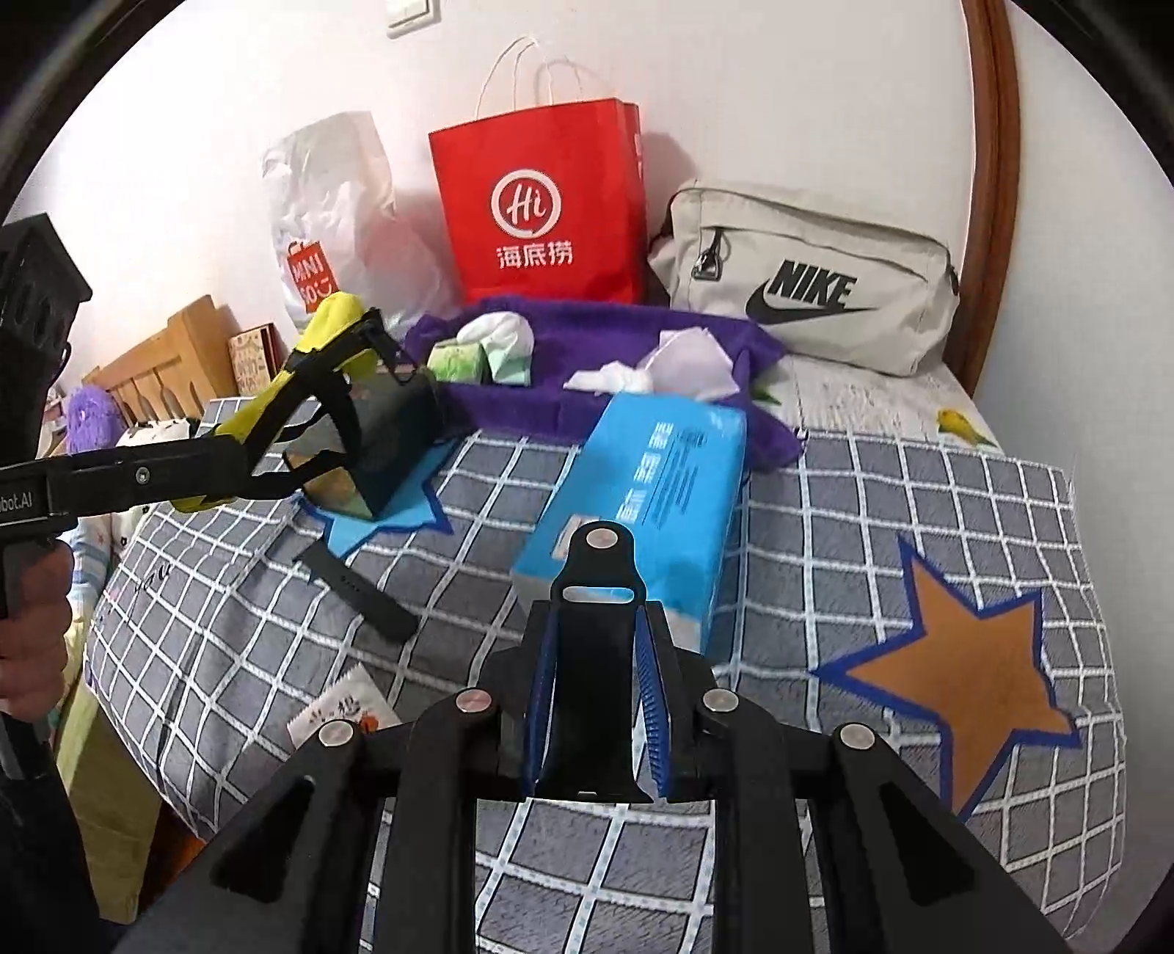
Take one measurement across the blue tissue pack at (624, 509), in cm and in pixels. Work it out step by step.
Physical span ~ 8.7 cm
Opposite edges: (554, 495), (728, 532)
Apparent span = sqrt((728 - 554)**2 + (532 - 495)**2) = 178 px
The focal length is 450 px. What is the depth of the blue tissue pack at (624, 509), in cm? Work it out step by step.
Distance = focal length * physical span / apparent span = 450 * 8.7 / 178 = 22.0 cm
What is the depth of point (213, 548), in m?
0.291
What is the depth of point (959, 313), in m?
0.462
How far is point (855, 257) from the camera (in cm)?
36.8
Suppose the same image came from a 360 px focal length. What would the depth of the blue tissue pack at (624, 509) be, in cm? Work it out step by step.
Distance = focal length * physical span / apparent span = 360 * 8.7 / 178 = 17.6 cm
